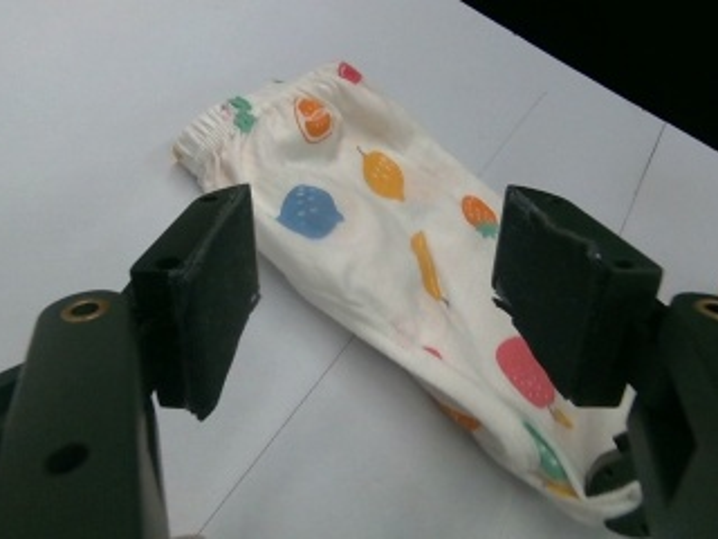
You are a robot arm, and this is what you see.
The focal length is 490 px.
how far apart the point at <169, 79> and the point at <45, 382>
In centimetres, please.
25.8 centimetres
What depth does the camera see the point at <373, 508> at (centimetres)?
18.4 centimetres
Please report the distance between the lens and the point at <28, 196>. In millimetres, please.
210 millimetres
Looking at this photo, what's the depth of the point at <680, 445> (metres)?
0.072 metres
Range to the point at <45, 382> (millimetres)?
60 millimetres
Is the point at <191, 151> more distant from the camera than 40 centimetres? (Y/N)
N
